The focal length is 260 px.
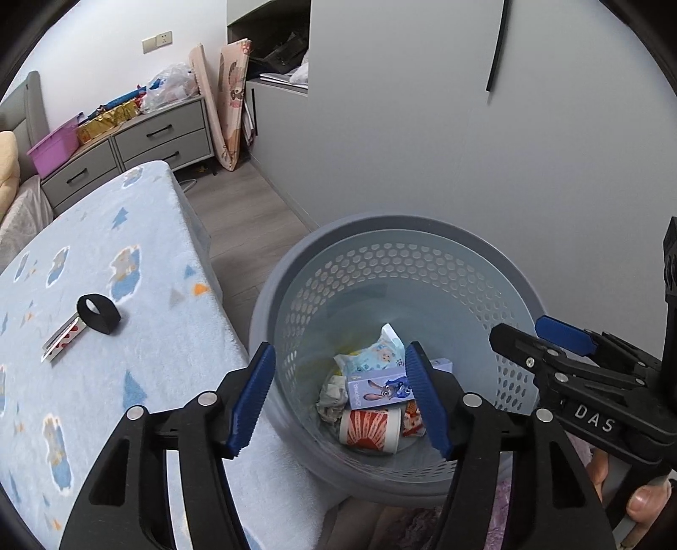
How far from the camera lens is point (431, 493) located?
0.362ft

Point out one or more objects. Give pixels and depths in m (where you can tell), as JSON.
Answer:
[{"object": "blue wipes packet", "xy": [375, 354], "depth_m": 0.375}, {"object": "grey perforated bin", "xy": [394, 237], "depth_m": 0.276}, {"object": "grey wall", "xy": [466, 148], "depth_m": 0.306}, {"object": "blue patterned bed cover", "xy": [85, 271]}, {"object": "striped card", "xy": [68, 338]}, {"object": "purple Zootopia toothpaste box", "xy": [379, 391], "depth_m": 0.330}]

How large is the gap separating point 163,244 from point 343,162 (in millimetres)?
474

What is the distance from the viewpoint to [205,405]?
69mm

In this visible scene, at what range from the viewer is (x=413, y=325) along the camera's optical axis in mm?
371

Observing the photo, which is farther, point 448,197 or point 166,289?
point 448,197

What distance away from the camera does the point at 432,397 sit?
81 millimetres

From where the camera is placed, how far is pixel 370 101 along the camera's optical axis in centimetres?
41.1

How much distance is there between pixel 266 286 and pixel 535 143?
1.129 feet

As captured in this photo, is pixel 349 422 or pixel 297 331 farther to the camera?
pixel 349 422

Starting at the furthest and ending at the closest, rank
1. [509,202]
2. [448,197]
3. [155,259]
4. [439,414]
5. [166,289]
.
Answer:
[448,197] > [509,202] > [155,259] > [166,289] > [439,414]

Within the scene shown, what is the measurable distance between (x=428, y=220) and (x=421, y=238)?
0.024m

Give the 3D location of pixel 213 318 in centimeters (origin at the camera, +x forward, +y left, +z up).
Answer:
(20.4, 10.8, -2.5)

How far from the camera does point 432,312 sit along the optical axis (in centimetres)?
33.8

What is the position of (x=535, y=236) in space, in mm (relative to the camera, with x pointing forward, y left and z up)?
(273, -263, 71)

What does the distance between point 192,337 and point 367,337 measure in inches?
10.52

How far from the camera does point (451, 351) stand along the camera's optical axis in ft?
1.108

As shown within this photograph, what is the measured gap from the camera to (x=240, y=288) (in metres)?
0.788
